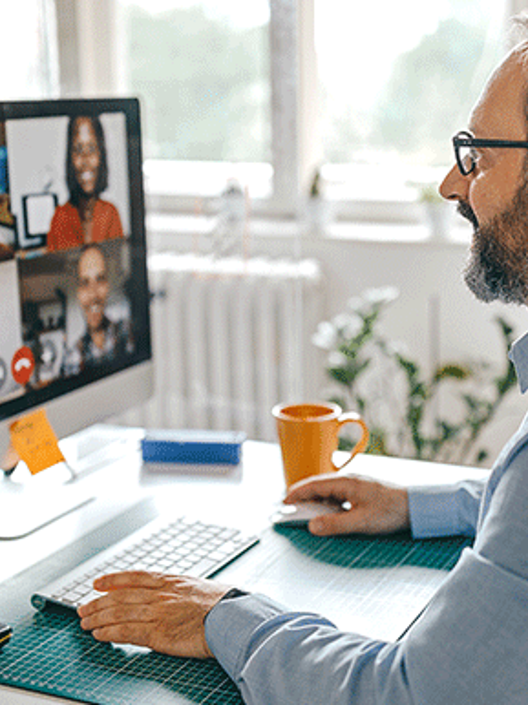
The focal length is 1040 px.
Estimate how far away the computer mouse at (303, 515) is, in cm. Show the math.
Edges: (271, 518), (343, 510)
True size ≈ 9.2 cm
Apparent size = sqrt((343 - 271)^2 + (518 - 510)^2) = 72 px
Distance from the camera = focal length * true size / apparent size = 1040 * 9.2 / 72 = 132.9 cm
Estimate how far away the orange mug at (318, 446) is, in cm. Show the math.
Edges: (278, 438), (369, 438)
True size ≈ 12.3 cm
Apparent size = 369 - 278 = 91 px
Distance from the camera = focal length * true size / apparent size = 1040 * 12.3 / 91 = 140.6 cm
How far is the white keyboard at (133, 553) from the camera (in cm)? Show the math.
Edges: (31, 597), (259, 540)
True size ≈ 26.9 cm
Apparent size = sqrt((259 - 31)^2 + (597 - 540)^2) = 235 px
Distance from the camera = focal length * true size / apparent size = 1040 * 26.9 / 235 = 119.0 cm
